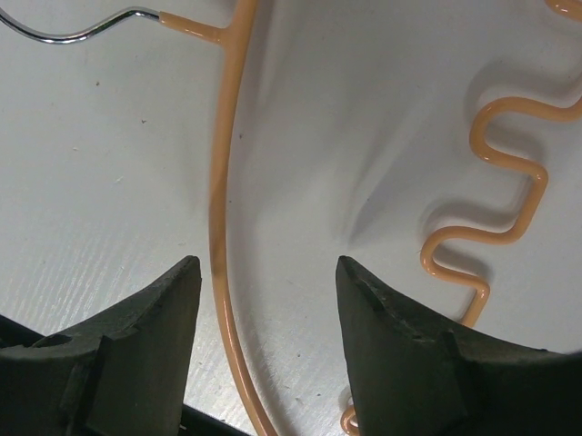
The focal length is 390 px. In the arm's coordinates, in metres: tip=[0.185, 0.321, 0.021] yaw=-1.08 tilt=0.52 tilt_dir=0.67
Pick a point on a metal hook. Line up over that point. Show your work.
Metal hook: at (48, 38)
Where the gripper would land: (272, 246)
Error right in the image ~ -0.081 m
Error up in the image ~ 0.080 m
Image right, in the arm's axes = (cos(yaw), sin(yaw)) = (cos(-1.08), sin(-1.08)) = (0.471, -0.882)
Image up, in the arm's axes = (-sin(yaw), cos(yaw)) = (0.882, 0.471)
Move = error right * image right + error up * image up = -0.081 * (0.471, -0.882) + 0.080 * (0.882, 0.471) = (0.032, 0.109) m
Goal = tip + move = (0.185, 0.321) + (0.032, 0.109) = (0.217, 0.430) m
Distance to move = sqrt(0.032**2 + 0.109**2) = 0.114 m
Lined up already (within 0.02 m)? 0.114 >= 0.02, so no
